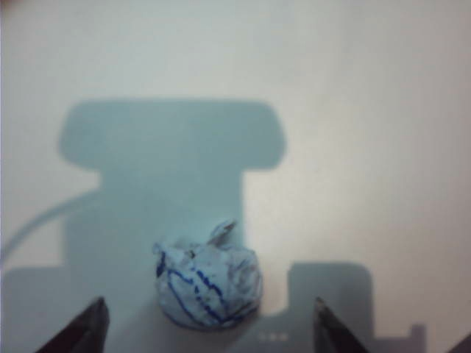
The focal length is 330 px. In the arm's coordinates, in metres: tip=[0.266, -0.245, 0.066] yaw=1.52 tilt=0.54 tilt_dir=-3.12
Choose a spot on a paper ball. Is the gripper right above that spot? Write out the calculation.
Paper ball: pixel (207, 285)
Going straight down, the gripper lands at: (212, 301)
Error right in the image: about -0.001 m
Error up in the image: about 0.005 m
Image right, in the arm's axes = (cos(yaw), sin(yaw)) = (cos(1.52), sin(1.52)) = (0.051, 0.999)
Image up, in the arm's axes = (-sin(yaw), cos(yaw)) = (-0.999, 0.051)
Move = error right * image right + error up * image up = -0.001 * (0.051, 0.999) + 0.005 * (-0.999, 0.051) = (-0.005, -0.001) m
New position = tip + move = (0.266, -0.245) + (-0.005, -0.001) = (0.261, -0.246) m
Distance to move = sqrt((-0.005)^2 + (-0.001)^2) = 0.005 m
Lined up (within 0.02 m)? 0.005 < 0.02, so yes
